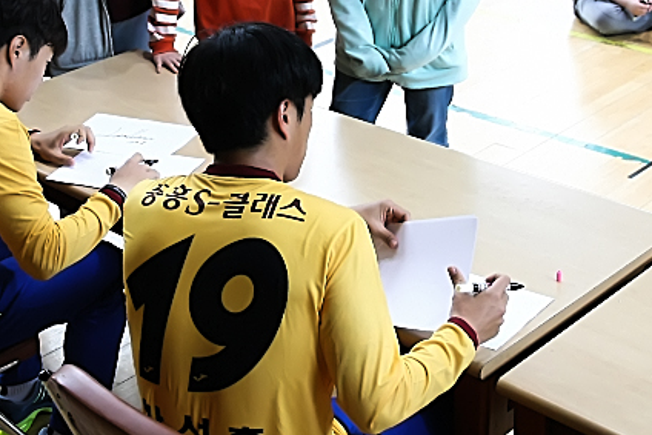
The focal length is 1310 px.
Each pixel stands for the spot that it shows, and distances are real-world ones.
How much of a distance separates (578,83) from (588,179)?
0.84 meters

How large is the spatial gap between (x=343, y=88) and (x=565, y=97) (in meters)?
1.51

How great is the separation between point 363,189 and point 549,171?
169cm

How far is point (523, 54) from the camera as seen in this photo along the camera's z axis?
5.01 meters

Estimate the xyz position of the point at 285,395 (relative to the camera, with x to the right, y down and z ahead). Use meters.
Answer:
(-0.06, 0.24, 1.78)

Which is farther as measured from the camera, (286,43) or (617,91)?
(617,91)

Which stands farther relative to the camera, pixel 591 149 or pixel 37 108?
pixel 591 149

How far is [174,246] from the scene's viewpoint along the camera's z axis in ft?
5.85

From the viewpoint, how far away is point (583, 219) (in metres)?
2.38

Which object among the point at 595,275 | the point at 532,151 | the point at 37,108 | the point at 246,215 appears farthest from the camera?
the point at 532,151

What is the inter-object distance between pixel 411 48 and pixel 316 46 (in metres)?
1.80

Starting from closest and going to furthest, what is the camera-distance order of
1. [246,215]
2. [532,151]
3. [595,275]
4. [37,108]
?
[246,215] < [595,275] < [37,108] < [532,151]

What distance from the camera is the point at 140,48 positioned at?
134 inches

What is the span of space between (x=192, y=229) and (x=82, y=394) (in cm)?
28

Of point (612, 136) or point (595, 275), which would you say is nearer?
point (595, 275)

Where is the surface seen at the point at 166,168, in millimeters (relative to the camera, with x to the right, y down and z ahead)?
(-312, -96, 2547)

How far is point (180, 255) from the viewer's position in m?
1.78

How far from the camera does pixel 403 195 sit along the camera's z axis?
8.06 feet

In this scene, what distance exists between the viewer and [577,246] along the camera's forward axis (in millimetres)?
2287

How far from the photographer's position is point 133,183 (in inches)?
95.5

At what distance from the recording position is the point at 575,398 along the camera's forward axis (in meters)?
1.88

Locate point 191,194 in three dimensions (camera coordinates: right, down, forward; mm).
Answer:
(-186, -32, 1800)

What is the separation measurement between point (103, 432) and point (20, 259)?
0.57 m
